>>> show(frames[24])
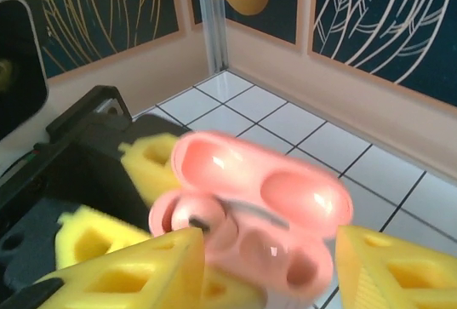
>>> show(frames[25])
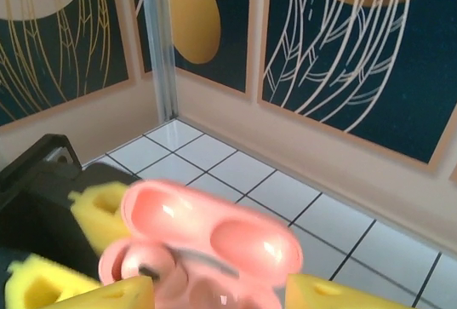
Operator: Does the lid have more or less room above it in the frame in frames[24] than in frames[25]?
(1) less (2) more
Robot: 1
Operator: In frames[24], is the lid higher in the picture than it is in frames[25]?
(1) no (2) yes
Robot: 2
